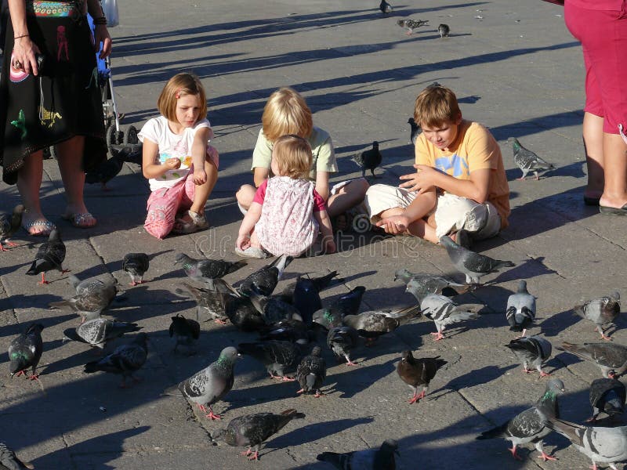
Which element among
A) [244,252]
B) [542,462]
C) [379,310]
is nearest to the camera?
[542,462]

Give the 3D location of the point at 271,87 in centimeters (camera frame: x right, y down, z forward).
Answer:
(-53, -186, 1145)

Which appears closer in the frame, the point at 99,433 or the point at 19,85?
the point at 99,433

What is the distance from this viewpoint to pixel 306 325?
15.6ft

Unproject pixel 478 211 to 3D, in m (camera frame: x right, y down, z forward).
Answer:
(1.09, -0.15, 5.98)

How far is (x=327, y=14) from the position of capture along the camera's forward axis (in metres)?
19.0

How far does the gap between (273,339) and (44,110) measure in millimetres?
2543

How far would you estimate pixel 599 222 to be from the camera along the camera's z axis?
6566 millimetres

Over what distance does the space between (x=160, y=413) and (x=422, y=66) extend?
9.60 metres

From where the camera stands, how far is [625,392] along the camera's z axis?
3.93 metres

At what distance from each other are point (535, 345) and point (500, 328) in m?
0.67

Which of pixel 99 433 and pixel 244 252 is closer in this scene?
pixel 99 433

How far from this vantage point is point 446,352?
4652 millimetres

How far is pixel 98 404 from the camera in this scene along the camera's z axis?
4133 millimetres

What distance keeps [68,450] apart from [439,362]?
66.2 inches

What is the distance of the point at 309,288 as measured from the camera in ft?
16.2

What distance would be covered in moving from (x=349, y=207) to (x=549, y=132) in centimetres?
340

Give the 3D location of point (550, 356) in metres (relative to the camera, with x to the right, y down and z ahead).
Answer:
(1.17, 0.60, 4.50)

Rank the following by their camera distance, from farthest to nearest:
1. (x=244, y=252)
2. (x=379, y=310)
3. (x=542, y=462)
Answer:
(x=244, y=252), (x=379, y=310), (x=542, y=462)

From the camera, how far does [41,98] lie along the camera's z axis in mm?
5914

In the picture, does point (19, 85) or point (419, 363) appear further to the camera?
point (19, 85)

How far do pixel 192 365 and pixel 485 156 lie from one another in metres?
2.57

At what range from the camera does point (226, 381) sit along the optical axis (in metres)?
3.98
